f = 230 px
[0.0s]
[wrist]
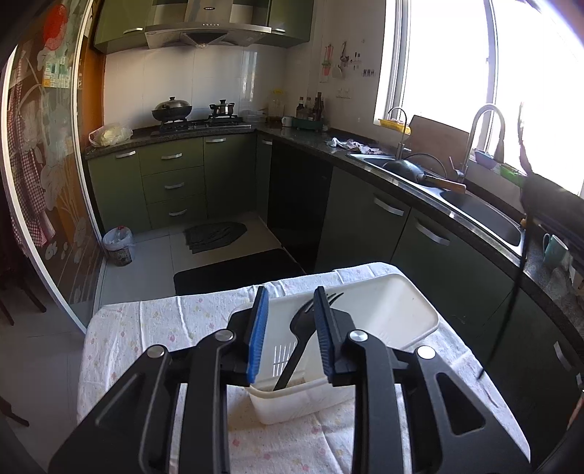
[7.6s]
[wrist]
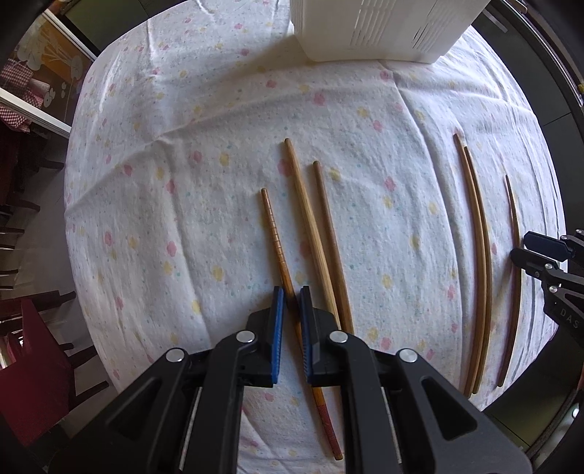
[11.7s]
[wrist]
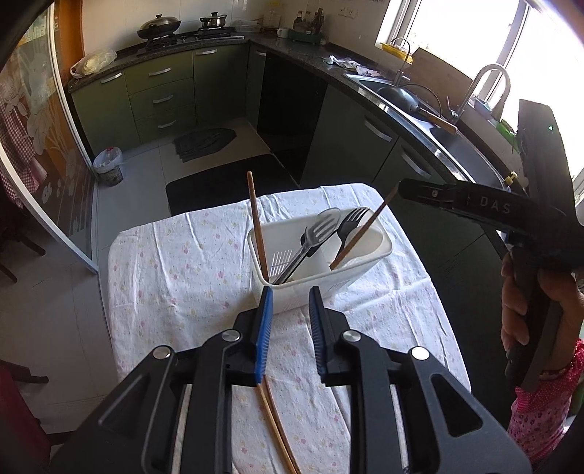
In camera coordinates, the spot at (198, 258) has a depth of 0.3 m.
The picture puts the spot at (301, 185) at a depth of 1.3 m.
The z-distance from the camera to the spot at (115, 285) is 0.3 m.
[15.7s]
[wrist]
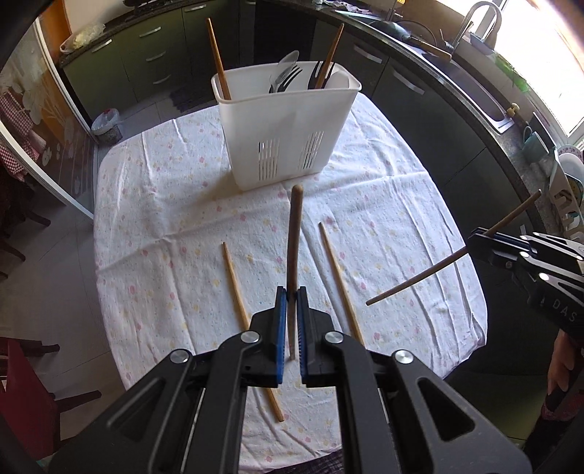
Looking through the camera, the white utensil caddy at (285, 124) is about 0.2 m away.
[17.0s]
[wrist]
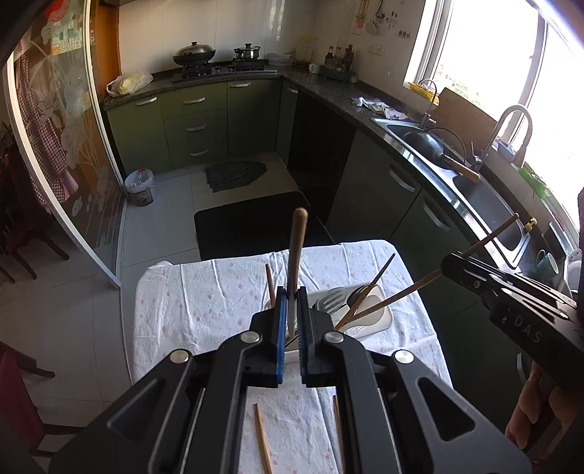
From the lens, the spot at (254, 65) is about 1.3 m away.
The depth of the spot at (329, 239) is 1.4 m.
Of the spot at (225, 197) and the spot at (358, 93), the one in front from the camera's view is the spot at (358, 93).
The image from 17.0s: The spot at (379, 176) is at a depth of 0.8 m.
